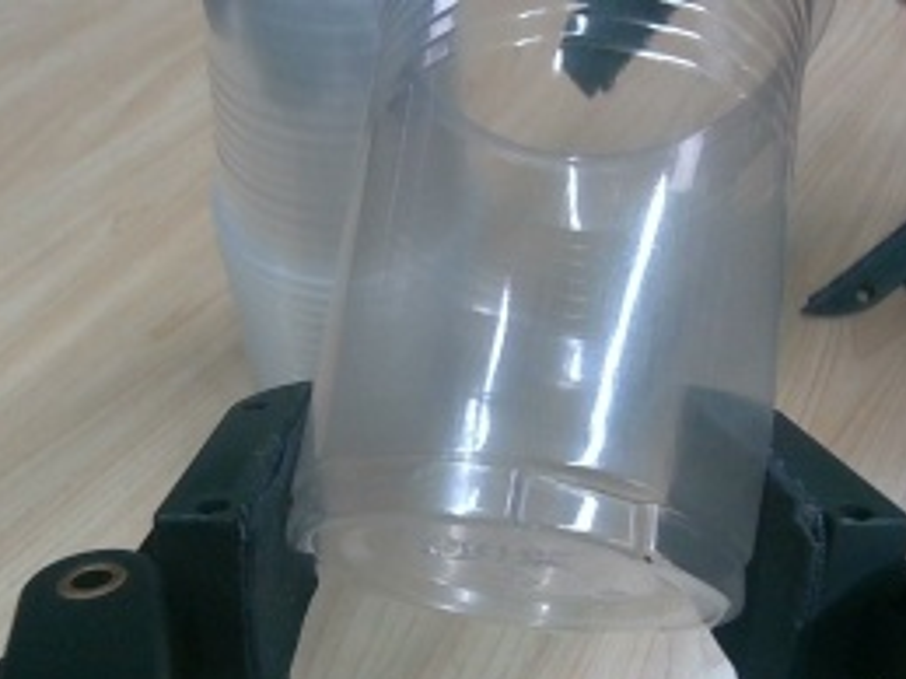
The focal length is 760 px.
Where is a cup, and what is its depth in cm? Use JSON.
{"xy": [533, 463], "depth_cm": 7.1}
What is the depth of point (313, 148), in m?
0.160
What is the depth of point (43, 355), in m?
0.282
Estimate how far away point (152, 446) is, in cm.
26.2
